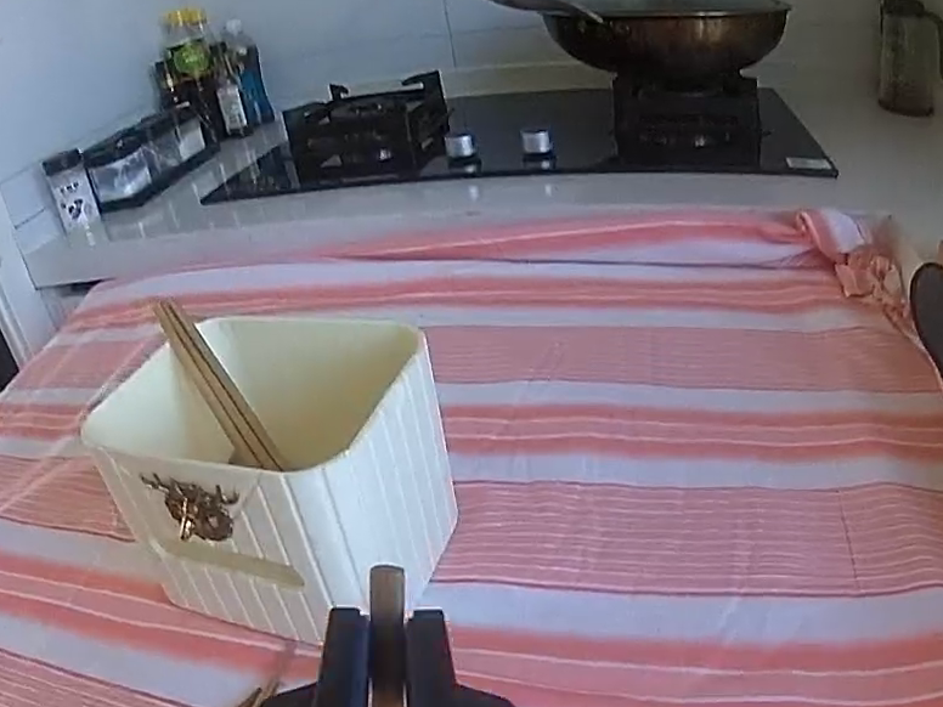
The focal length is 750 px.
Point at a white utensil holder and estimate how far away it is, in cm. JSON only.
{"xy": [248, 547], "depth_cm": 34.7}
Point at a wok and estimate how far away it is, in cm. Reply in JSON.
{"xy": [667, 32], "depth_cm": 67.8}
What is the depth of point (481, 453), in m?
0.48
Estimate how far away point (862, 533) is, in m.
0.35
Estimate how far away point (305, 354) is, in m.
0.42
